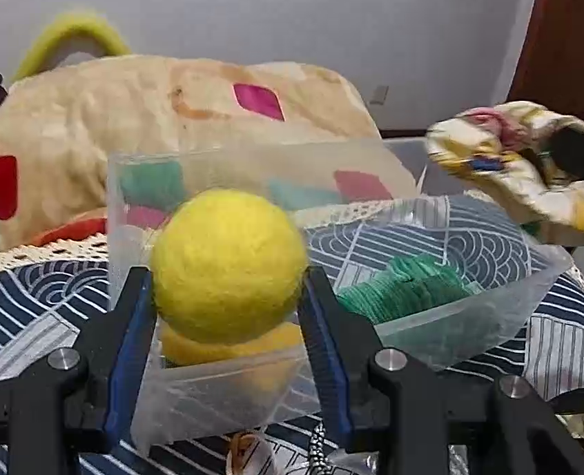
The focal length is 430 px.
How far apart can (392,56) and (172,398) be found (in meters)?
1.871

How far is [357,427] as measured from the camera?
7.1 cm

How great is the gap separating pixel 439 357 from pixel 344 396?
6.51 inches

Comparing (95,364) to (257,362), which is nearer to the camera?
(95,364)

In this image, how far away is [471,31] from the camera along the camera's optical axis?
181.4 cm

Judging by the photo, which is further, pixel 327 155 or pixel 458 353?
pixel 327 155

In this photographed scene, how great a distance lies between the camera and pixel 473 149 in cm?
16.5

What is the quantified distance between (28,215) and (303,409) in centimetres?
44.7

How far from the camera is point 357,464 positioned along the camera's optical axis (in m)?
0.186

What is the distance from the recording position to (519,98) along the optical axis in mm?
2021

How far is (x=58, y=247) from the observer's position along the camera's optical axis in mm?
279

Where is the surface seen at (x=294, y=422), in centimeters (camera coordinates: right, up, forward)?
(0.4, -9.7, 20.8)

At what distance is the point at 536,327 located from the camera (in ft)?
0.871

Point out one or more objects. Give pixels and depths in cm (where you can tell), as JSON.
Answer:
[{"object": "yellow felt ball", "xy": [229, 265], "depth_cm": 10.6}, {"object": "beige blanket", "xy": [160, 113], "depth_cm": 59.0}, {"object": "scrunchie", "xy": [512, 168], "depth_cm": 15.3}, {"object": "clear plastic box", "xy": [471, 320]}]

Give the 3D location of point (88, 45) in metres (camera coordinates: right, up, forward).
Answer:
(-0.670, 0.627, 1.185)

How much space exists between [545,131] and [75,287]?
282 millimetres

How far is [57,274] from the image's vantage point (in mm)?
256

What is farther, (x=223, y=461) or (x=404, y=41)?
(x=404, y=41)
